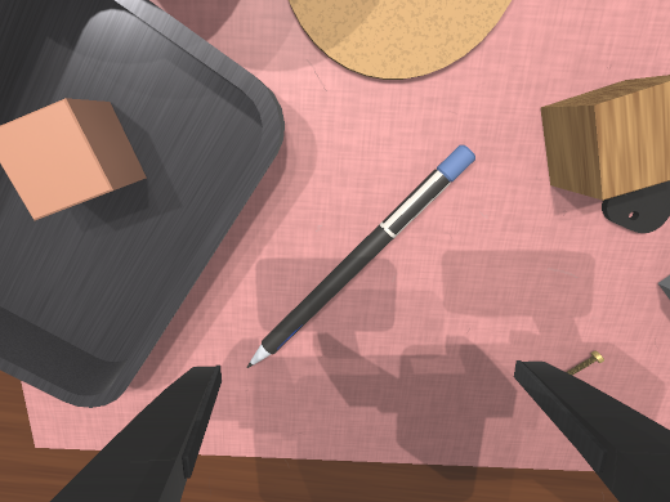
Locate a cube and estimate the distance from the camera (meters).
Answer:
[625, 135], 0.138 meters

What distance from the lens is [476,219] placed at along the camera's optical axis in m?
0.18

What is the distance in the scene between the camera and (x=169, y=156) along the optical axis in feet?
0.51

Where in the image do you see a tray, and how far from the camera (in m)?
[103,250], 0.167 m

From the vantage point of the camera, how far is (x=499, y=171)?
6.74 inches

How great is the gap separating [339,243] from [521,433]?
5.54 inches

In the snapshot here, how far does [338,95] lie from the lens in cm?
15.7

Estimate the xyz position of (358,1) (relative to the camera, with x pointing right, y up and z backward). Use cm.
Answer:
(0.8, 8.8, -14.4)

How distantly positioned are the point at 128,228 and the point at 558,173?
176 millimetres

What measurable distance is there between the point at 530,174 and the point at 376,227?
0.07 meters

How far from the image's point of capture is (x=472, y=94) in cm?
16.1

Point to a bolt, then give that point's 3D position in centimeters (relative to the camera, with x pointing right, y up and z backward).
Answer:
[586, 363], at (11.8, -5.3, -20.0)

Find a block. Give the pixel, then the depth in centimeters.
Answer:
(65, 155), 12.5 centimeters

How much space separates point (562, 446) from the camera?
0.22 m

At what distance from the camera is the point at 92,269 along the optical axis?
0.554ft

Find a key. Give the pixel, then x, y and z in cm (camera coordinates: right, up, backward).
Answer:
(646, 205), at (12.7, 1.9, -17.7)

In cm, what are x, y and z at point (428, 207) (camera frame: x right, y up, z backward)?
(3.9, 1.8, -17.4)

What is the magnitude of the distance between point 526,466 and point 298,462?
0.12 m

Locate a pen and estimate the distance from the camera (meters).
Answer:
[366, 250], 0.169 meters

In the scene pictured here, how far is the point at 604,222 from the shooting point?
181 millimetres

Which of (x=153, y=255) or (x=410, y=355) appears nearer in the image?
(x=153, y=255)

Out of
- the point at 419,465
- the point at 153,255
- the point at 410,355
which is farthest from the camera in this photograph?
the point at 419,465

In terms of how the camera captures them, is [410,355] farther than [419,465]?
No
